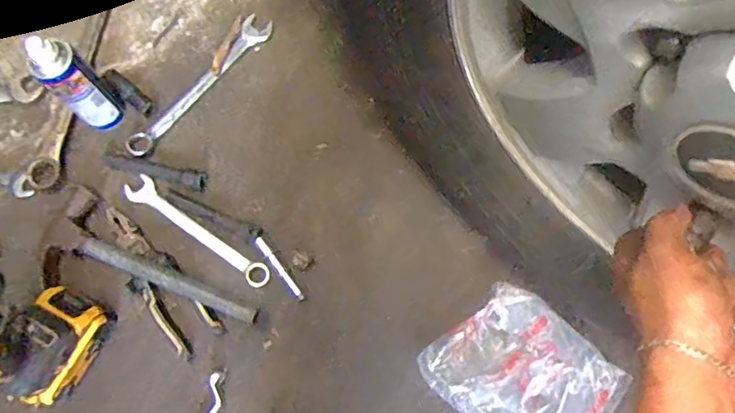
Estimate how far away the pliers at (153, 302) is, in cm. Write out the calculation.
Edge pixels: (107, 208), (188, 360)
True span across the line of sight ≈ 20.1 cm
Apparent span = √((188 − 107)² + (360 − 208)²) = 172 px
Focal length ≈ 550 px
Distance = focal length × true span ÷ apparent span = 550 × 20.1 ÷ 172 = 64.3 cm
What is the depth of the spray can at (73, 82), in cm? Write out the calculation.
Edge pixels: (28, 36), (116, 124)
True span across the line of sight ≈ 14.6 cm
Apparent span = √((116 − 28)² + (124 − 36)²) = 124 px
Distance = focal length × true span ÷ apparent span = 550 × 14.6 ÷ 124 = 64.8 cm
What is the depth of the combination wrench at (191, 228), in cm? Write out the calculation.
Edge pixels: (124, 184), (267, 284)
True span across the line of sight ≈ 21.4 cm
Apparent span = √((267 − 124)² + (284 − 184)²) = 174 px
Distance = focal length × true span ÷ apparent span = 550 × 21.4 ÷ 174 = 67.6 cm
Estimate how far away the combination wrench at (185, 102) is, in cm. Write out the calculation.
Edge pixels: (134, 156), (269, 21)
True span across the line of sight ≈ 25.3 cm
Apparent span = √((269 − 134)² + (156 − 21)²) = 191 px
Distance = focal length × true span ÷ apparent span = 550 × 25.3 ÷ 191 = 72.9 cm
